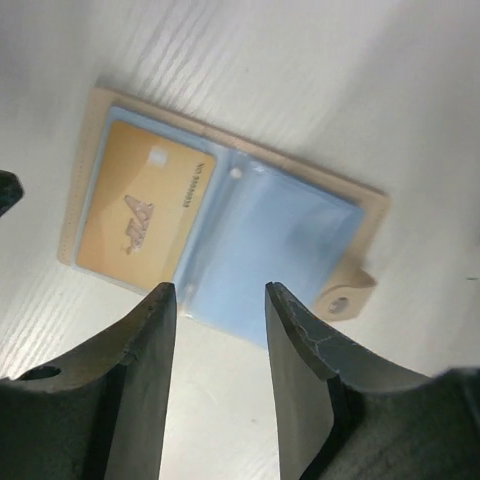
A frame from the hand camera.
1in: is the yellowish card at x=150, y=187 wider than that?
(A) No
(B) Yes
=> B
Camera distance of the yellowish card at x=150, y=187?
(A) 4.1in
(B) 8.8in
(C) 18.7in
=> B
